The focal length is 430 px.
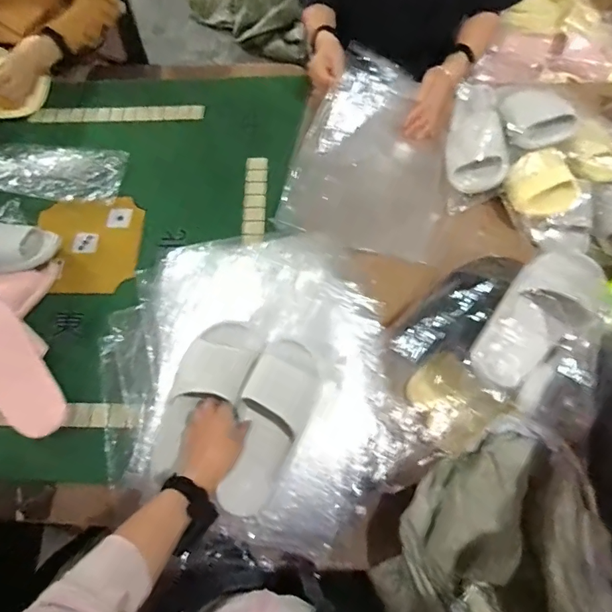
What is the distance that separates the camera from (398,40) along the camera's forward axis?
0.995 meters

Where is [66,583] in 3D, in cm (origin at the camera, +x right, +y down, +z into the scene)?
(-20.9, 24.2, 37.5)

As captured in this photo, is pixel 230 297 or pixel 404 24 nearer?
pixel 230 297

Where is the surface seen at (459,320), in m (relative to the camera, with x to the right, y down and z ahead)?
(0.237, 0.023, 0.674)

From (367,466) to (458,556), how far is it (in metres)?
0.169

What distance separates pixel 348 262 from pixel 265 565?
498 millimetres

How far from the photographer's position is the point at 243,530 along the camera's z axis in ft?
2.063

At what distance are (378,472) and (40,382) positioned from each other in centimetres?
63.9

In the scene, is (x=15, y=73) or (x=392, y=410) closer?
(x=392, y=410)

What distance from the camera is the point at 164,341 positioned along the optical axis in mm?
721

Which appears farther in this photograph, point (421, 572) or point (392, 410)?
point (392, 410)

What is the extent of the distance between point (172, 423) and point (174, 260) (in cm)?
29.8

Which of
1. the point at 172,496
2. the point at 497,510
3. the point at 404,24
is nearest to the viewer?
the point at 172,496

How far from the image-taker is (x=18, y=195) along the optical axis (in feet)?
2.745

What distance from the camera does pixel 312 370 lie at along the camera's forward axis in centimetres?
70.6

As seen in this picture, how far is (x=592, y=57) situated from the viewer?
930 mm

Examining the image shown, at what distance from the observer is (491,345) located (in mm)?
608

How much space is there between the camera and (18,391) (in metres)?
0.789

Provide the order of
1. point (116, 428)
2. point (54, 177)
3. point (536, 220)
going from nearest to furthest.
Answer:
1. point (116, 428)
2. point (536, 220)
3. point (54, 177)

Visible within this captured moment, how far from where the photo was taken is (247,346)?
701 mm

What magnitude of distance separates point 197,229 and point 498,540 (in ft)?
2.601

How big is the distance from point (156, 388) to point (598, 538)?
0.635m

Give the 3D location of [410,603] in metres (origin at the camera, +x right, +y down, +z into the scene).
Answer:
(0.133, 0.380, 0.554)
